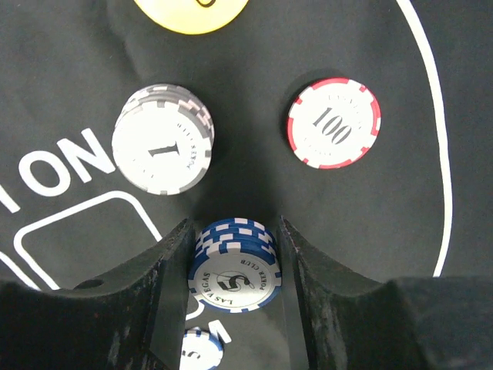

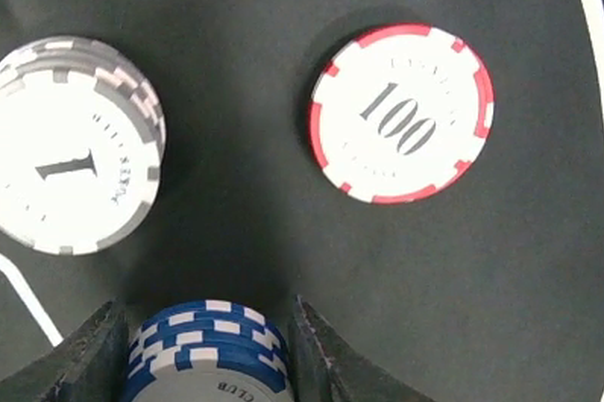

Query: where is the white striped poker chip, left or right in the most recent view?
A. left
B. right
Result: B
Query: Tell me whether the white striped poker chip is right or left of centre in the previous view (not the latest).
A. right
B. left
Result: A
